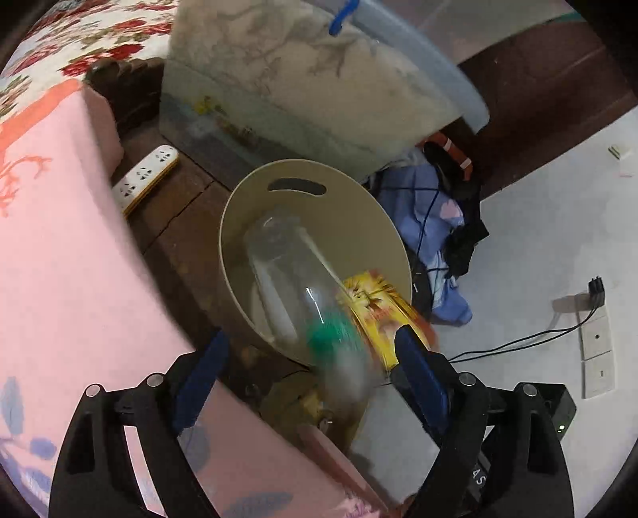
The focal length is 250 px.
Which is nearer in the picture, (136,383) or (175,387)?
(175,387)

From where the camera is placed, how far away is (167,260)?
338 millimetres

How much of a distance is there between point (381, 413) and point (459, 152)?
3.378 feet

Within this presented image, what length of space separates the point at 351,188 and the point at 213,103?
0.23 m

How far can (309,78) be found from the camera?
0.670 ft

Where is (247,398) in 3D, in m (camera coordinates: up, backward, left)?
(-0.201, -0.329, 0.100)

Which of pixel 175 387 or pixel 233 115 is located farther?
pixel 233 115

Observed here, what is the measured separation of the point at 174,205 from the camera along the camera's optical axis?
366 mm

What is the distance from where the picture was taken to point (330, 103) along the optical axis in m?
0.22

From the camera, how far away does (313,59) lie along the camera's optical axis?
184mm

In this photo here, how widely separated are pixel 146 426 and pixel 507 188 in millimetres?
1161

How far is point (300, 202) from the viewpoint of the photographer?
0.970 ft

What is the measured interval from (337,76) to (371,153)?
0.344ft

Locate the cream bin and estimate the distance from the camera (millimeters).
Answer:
(315, 223), 325 millimeters

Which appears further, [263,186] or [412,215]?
[412,215]

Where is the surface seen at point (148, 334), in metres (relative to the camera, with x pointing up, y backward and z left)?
(-0.037, -0.109, 0.090)

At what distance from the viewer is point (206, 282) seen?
0.36 m

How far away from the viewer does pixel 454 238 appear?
603 millimetres

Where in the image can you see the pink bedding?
(60,239)
